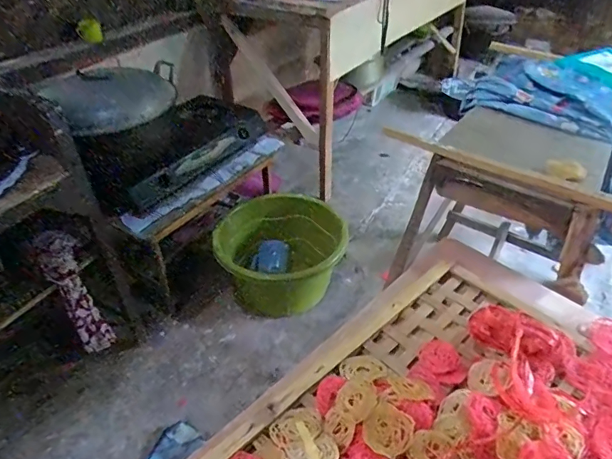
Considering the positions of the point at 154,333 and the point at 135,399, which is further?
the point at 154,333

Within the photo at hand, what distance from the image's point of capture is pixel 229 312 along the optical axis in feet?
5.804

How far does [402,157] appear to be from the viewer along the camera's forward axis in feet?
8.352

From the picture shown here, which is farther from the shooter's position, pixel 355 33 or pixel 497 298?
pixel 355 33

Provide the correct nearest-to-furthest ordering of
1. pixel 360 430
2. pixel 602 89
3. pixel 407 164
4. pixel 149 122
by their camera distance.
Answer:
pixel 360 430 < pixel 602 89 < pixel 149 122 < pixel 407 164

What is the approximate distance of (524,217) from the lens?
3.059 ft

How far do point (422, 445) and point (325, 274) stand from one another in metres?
1.177

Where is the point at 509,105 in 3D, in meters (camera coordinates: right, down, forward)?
(0.503, -0.305, 1.098)

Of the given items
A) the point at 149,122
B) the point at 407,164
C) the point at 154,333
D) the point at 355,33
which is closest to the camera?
the point at 149,122

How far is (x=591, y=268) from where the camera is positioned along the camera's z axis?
6.327ft

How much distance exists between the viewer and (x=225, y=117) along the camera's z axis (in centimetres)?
168.2

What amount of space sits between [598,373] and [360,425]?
0.379 metres

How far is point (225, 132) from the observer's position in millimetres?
1700

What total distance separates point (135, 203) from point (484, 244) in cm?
143.1

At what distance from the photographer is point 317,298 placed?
1794mm

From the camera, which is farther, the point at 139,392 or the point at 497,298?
the point at 139,392

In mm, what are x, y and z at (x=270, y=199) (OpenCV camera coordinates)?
(-147, -122, 1843)

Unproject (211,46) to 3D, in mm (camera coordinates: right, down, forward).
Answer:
(-455, -885, 2156)

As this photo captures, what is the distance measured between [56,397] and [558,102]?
170.6cm

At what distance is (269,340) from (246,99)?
1.172 meters

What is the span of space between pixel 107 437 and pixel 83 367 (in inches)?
10.00

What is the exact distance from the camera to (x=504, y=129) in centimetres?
109.8

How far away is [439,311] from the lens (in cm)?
77.6
